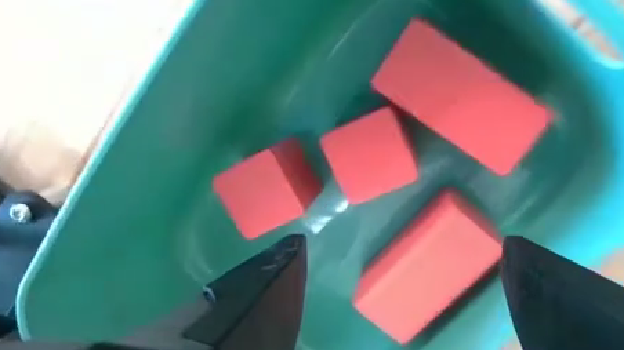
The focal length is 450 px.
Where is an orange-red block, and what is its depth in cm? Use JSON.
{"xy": [268, 189], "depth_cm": 17.7}
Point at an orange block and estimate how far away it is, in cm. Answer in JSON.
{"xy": [443, 252], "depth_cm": 17.6}
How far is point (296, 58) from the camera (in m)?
0.186
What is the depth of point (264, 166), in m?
0.174
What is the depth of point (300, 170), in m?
0.189
